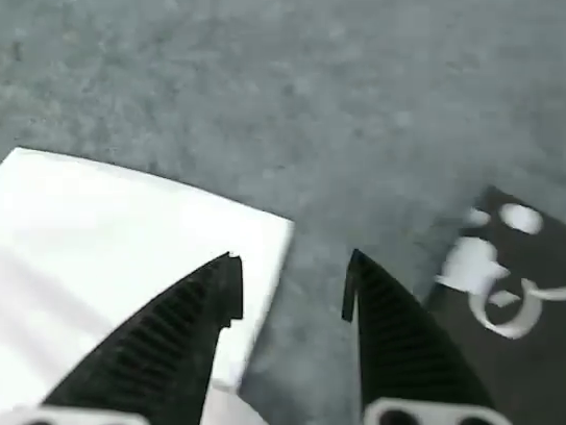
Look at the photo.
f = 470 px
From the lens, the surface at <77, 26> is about 17.5 cm away.
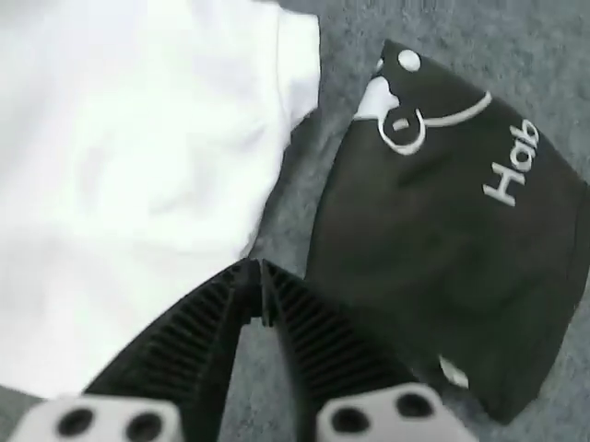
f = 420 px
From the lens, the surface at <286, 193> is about 21.9 cm away.
